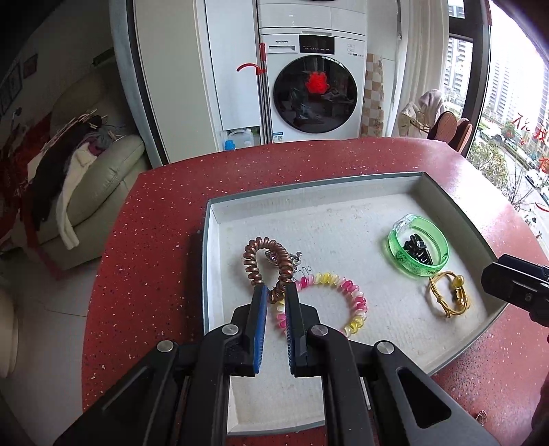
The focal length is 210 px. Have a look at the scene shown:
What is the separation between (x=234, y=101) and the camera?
101.5cm

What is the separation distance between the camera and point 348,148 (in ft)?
1.178

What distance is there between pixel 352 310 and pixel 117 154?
0.929 meters

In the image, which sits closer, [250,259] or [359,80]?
[250,259]

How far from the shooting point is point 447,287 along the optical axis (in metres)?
0.160

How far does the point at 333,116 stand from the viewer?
109.6 centimetres

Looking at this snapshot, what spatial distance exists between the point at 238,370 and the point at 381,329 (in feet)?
0.426

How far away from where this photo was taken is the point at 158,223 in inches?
9.96

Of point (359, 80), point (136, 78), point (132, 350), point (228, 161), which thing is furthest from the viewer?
point (359, 80)

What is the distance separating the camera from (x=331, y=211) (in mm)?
238

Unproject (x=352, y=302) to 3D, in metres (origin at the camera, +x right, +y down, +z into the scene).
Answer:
(0.063, 0.056, 0.162)

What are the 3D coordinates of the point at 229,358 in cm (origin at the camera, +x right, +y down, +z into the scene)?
(-1.8, 4.6, 6.8)

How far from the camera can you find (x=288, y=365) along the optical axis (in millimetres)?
135

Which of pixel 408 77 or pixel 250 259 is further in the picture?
pixel 408 77

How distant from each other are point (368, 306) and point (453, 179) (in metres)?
0.343

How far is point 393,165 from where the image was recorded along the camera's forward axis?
0.316 metres
